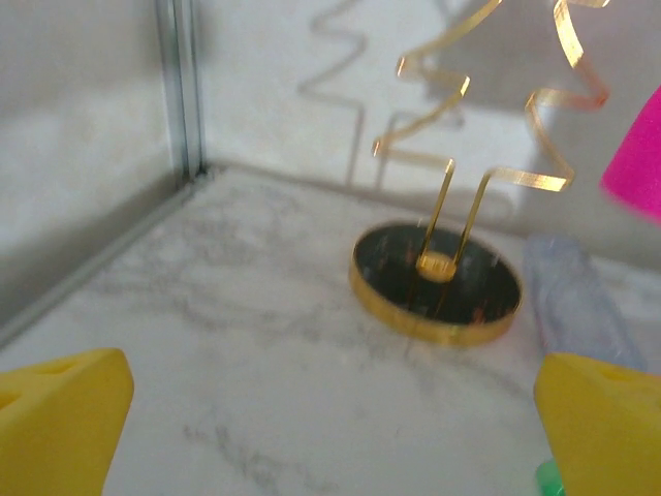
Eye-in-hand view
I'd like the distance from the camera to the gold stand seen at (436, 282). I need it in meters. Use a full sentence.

From the lens, the gold stand seen at (436, 282) is about 0.35 meters away.

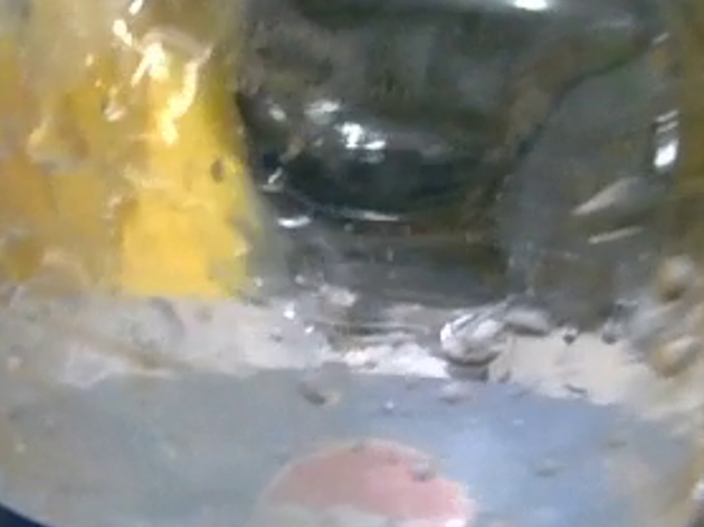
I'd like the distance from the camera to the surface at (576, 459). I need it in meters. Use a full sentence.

From the lens, the surface at (576, 459) is about 0.07 meters away.

